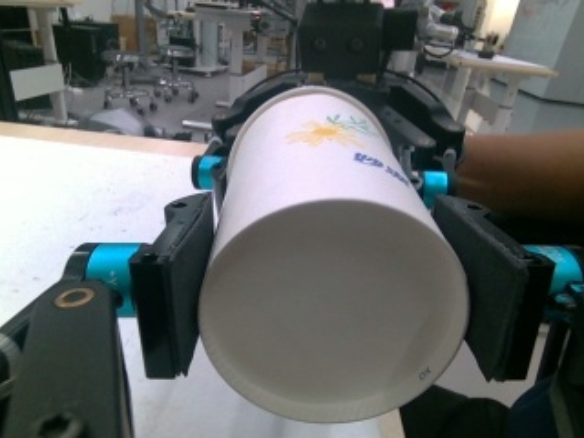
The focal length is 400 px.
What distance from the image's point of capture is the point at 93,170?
437 millimetres

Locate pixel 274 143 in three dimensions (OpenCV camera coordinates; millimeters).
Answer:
(-5, -20, 103)

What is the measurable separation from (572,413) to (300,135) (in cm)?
7.7

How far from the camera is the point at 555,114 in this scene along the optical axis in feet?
15.690

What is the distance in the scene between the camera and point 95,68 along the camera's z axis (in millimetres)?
3700

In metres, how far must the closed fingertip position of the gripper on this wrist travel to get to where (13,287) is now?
0.243

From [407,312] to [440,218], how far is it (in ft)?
0.114

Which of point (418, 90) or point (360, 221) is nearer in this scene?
point (360, 221)

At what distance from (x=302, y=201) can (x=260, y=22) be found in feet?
5.042

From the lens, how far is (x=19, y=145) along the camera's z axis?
483 mm

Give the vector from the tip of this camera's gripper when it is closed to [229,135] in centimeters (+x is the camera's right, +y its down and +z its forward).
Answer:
(-3.8, -4.6, 7.2)

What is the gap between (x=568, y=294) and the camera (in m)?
0.075

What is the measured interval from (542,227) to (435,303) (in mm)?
310

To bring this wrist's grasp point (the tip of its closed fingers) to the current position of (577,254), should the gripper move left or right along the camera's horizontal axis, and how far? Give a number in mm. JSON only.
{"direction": "right", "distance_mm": 50}

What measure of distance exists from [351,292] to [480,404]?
340mm

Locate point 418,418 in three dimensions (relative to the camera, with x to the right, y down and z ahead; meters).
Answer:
(0.104, 0.164, 0.325)

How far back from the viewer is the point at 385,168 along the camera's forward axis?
0.285ft

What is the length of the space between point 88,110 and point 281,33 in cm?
198.1

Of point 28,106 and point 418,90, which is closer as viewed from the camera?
point 418,90

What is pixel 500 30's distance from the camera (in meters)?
4.861

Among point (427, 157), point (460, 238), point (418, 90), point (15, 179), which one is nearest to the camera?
point (460, 238)

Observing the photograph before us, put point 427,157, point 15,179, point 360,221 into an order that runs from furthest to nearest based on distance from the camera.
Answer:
point 15,179 > point 427,157 > point 360,221

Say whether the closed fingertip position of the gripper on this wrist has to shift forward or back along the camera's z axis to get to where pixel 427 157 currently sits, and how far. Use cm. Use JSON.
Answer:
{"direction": "forward", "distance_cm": 5.8}

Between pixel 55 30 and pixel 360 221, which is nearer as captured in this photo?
pixel 360 221

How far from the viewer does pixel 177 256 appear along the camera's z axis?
0.247 ft

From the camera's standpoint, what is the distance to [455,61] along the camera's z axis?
252.2 cm

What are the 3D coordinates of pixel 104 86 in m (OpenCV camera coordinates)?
(-1.735, -1.228, 3.634)
